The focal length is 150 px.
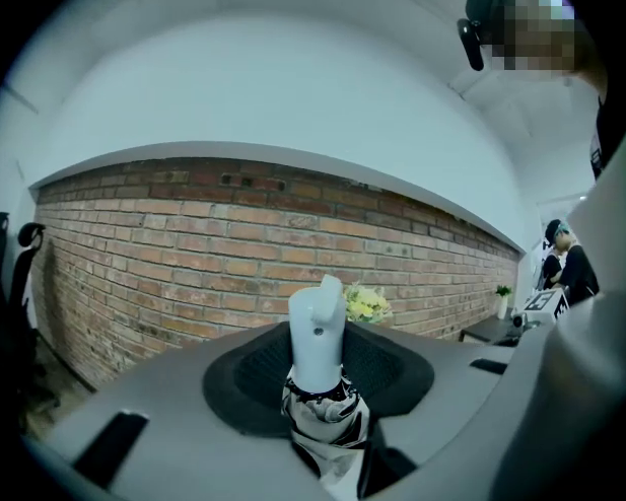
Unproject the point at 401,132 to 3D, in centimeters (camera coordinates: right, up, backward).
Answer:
(33.9, 45.4, -45.1)

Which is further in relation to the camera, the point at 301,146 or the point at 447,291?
the point at 447,291

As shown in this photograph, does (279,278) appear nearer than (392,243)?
Yes

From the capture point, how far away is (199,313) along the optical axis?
0.421m

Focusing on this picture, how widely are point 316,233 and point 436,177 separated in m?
0.542

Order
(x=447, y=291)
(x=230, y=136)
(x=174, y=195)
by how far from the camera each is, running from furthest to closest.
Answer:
(x=447, y=291), (x=174, y=195), (x=230, y=136)

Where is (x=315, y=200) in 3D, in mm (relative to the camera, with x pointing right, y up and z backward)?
(7, 176, -518)

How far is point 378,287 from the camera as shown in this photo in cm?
56.0

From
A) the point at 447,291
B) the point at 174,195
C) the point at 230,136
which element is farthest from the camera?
the point at 447,291

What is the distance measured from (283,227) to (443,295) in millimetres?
864

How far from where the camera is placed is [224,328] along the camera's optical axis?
438 mm

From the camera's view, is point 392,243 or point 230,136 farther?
point 392,243

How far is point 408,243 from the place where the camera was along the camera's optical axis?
0.599m

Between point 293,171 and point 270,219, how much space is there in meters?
0.192

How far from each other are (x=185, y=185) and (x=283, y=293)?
0.516 meters

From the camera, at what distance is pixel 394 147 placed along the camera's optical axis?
0.438 meters

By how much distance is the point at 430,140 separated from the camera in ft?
1.614

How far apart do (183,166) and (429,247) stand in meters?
1.091

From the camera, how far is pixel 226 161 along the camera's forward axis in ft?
1.481

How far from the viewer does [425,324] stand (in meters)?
0.614

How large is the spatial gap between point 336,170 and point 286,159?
0.161m

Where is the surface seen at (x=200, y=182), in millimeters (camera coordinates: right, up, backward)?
(-389, 237, -433)

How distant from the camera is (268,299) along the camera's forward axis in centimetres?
47.4
